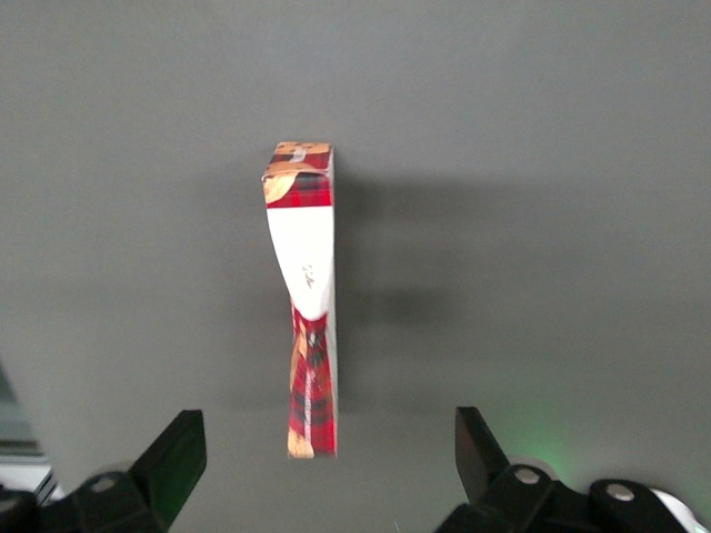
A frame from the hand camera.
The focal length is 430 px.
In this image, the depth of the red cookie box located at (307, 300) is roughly 281mm.
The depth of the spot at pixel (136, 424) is 466mm.
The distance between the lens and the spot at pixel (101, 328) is 407mm.
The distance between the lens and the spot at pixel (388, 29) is 287mm.
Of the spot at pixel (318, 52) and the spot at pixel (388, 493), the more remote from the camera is the spot at pixel (388, 493).
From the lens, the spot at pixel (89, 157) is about 332mm away.
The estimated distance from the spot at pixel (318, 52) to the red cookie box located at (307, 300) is 170mm.
